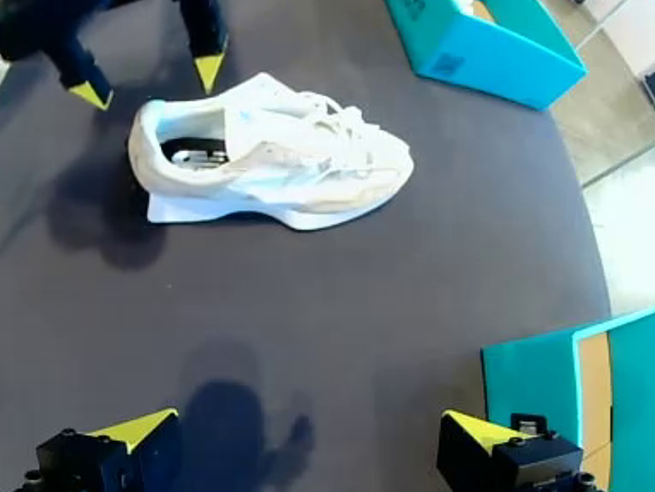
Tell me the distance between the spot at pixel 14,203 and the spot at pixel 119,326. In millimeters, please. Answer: About 209 millimeters.
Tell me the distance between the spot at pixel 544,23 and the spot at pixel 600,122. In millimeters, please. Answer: About 2538 millimeters.
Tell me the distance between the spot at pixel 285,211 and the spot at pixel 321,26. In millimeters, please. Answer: About 350 millimeters.
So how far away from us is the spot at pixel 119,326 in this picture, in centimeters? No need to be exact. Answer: Maybe 30 centimeters.
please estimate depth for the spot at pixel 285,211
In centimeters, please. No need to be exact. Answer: About 35 centimeters from the camera.
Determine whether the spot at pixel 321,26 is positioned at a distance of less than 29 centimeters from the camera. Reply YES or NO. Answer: NO
